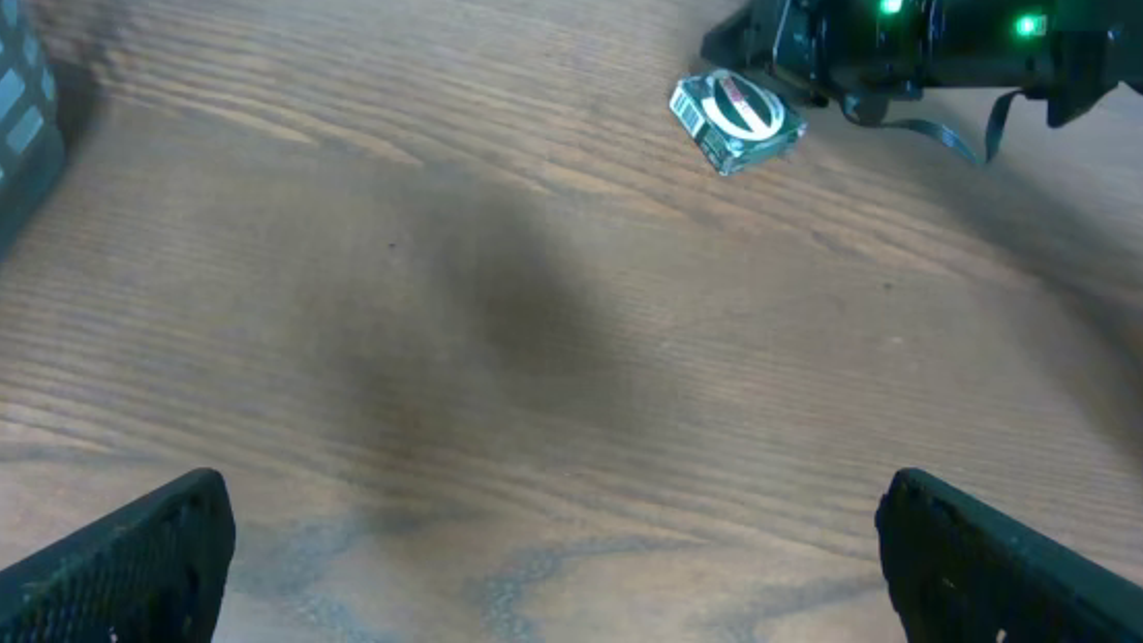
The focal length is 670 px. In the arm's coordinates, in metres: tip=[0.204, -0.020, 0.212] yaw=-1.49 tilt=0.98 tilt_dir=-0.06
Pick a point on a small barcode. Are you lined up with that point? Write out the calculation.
Small barcode: pixel (685, 108)
Where the gripper would land, going straight down: (441, 596)
Error right in the image ≈ 0.129 m
Error up in the image ≈ 0.282 m
Image right, in the arm's axes = (cos(yaw), sin(yaw)) = (cos(-1.49), sin(-1.49)) = (0.081, -0.997)
Image up, in the arm's axes = (-sin(yaw), cos(yaw)) = (0.997, 0.081)
Move = error right · image right + error up · image up = 0.129 · (0.081, -0.997) + 0.282 · (0.997, 0.081) = (0.292, -0.106) m
New position = tip + move = (0.204, -0.020) + (0.292, -0.106) = (0.496, -0.126) m
Length of the move = √(0.292² + (-0.106)²) = 0.311 m
Lined up (within 0.02 m)? 0.311 ≥ 0.02, so no
